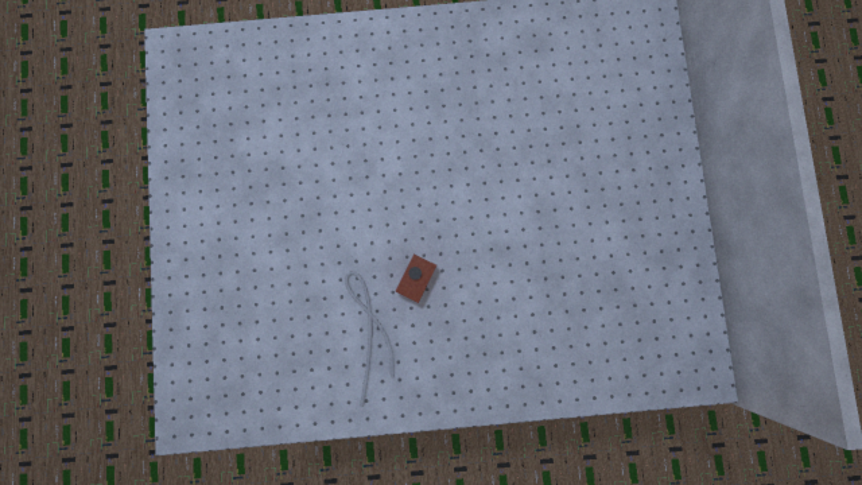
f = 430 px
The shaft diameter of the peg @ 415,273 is 0.021 m.
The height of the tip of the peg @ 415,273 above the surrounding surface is 0.006 m.
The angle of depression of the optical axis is 84 deg.
